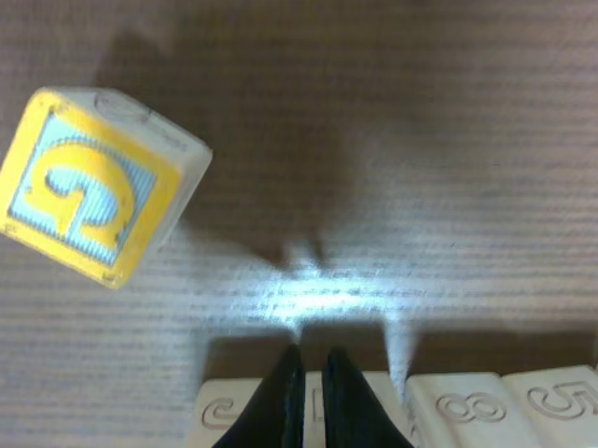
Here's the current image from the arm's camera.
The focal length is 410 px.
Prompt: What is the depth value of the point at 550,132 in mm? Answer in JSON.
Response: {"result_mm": 105}

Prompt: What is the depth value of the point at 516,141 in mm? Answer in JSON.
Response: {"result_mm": 106}

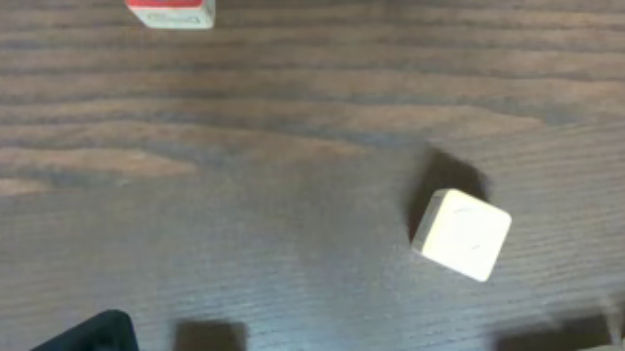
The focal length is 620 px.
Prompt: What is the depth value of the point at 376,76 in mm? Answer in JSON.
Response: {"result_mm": 286}

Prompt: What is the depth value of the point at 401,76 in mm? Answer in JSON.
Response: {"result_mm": 285}

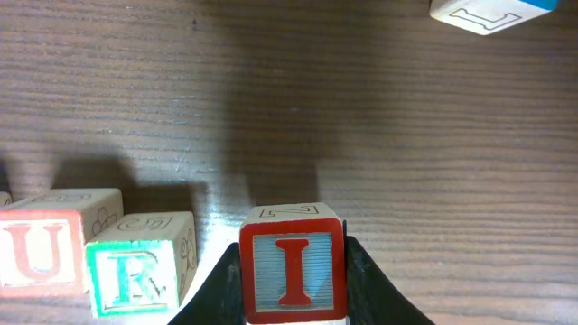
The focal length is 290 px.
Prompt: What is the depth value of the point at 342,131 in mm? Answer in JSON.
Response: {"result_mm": 130}

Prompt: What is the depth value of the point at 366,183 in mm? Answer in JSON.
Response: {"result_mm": 135}

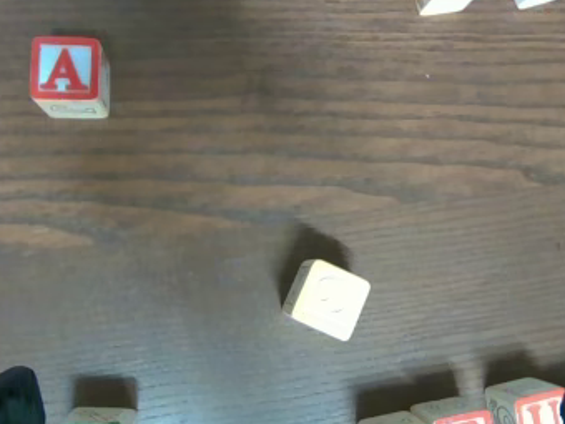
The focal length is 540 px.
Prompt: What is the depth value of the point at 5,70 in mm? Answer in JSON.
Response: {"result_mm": 274}

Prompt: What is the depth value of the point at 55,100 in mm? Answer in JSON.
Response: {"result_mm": 244}

